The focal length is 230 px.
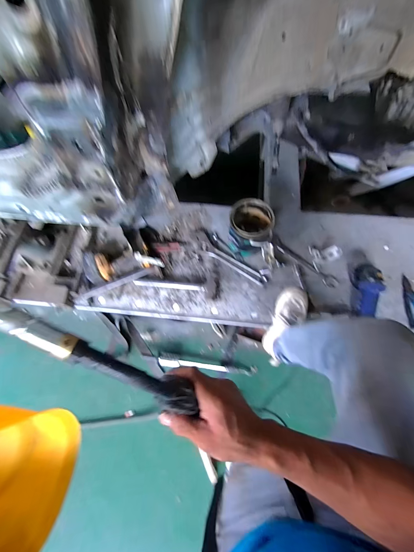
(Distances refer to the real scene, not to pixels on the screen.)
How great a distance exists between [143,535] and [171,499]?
177 mm

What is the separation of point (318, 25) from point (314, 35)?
0.014 meters

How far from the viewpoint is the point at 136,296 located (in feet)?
2.993

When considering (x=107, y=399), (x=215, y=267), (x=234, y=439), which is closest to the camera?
(x=234, y=439)

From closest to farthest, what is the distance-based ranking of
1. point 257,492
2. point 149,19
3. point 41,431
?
point 149,19 → point 41,431 → point 257,492

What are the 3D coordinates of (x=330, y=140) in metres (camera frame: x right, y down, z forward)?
(0.402, -0.442, 0.762)

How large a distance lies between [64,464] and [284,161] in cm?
119.8

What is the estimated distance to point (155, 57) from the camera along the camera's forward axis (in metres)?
0.328

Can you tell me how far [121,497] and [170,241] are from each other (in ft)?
4.195

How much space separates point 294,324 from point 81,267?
83.4cm

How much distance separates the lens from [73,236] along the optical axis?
100.2 cm

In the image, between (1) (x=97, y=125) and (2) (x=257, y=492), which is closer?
(1) (x=97, y=125)

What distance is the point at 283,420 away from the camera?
45.98 inches

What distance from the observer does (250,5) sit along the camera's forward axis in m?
0.420

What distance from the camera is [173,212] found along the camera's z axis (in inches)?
41.11

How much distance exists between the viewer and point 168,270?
0.940 metres

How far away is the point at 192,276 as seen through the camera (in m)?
0.931

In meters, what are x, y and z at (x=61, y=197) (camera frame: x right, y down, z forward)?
(-0.323, -0.176, 0.520)

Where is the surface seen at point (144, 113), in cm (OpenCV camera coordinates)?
(-10.6, -27.6, 39.8)

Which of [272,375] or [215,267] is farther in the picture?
[272,375]

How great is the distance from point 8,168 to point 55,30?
415mm

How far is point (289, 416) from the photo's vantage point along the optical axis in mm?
1176

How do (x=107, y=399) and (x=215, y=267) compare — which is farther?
(x=107, y=399)
